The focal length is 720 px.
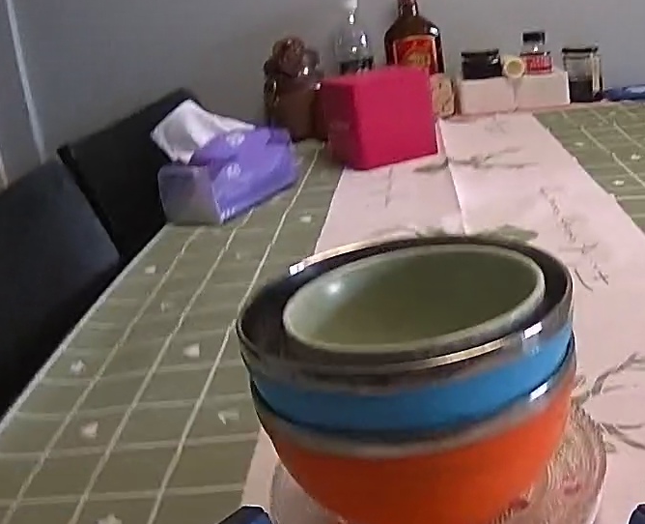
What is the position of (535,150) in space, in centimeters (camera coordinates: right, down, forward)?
(27.8, -15.2, 92.4)

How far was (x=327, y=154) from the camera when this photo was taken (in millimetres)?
1100

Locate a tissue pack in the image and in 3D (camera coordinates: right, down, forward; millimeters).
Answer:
(230,175), at (-111, -104, 858)

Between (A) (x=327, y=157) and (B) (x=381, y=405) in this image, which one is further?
(A) (x=327, y=157)

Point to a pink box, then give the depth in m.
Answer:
(379, 117), 0.946 m

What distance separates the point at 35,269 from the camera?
0.689 meters

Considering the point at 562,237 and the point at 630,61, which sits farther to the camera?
the point at 630,61

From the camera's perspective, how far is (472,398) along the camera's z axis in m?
0.226

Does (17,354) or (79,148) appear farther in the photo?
(79,148)

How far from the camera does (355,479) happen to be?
0.796ft

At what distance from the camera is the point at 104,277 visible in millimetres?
783

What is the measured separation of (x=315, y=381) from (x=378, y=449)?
0.031 metres

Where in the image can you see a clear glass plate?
[573,504]

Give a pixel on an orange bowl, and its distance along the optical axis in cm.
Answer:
[423,484], 23.9 cm

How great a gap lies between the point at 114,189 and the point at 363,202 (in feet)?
1.045

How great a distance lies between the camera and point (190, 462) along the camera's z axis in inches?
16.05

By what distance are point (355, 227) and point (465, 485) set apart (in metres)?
0.512

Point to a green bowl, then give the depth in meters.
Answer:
(413, 291), 0.305 meters

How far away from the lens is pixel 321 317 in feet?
0.968

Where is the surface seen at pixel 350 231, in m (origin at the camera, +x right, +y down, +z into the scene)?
(0.027, -0.031, 0.734)

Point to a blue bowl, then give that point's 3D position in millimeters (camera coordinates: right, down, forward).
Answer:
(412, 397), at (28, 43, 225)

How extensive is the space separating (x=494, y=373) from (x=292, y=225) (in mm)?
580

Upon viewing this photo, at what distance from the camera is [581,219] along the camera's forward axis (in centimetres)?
65.0
